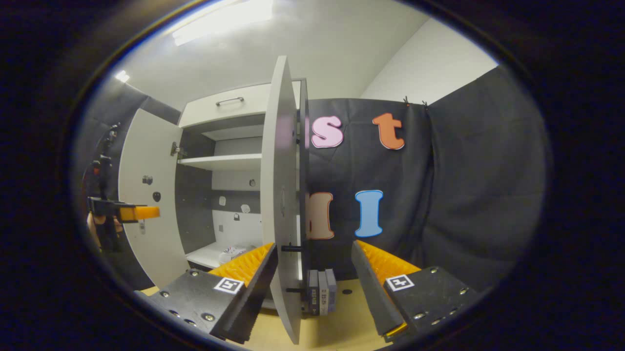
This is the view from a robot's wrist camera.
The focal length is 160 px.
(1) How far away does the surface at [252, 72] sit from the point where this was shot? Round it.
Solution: 148cm.
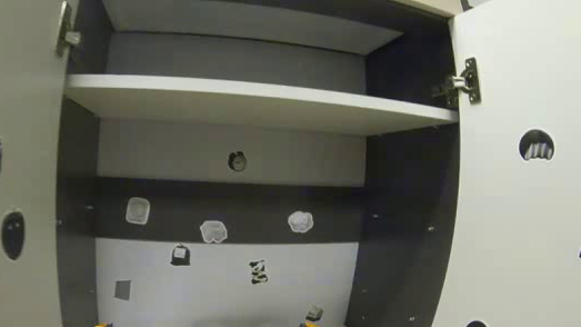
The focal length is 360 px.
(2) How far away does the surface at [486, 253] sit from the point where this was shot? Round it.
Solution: 38cm.
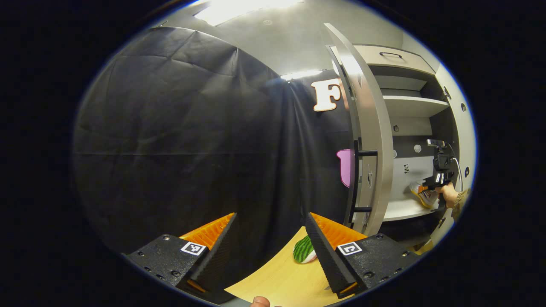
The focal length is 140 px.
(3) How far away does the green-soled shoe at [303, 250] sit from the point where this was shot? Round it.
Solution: 60cm.
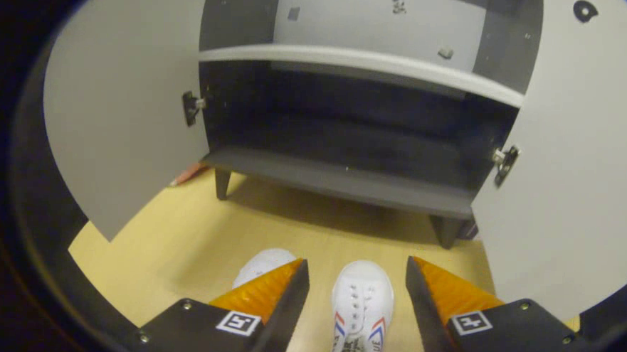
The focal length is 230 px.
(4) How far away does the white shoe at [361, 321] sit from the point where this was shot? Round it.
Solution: 23cm.
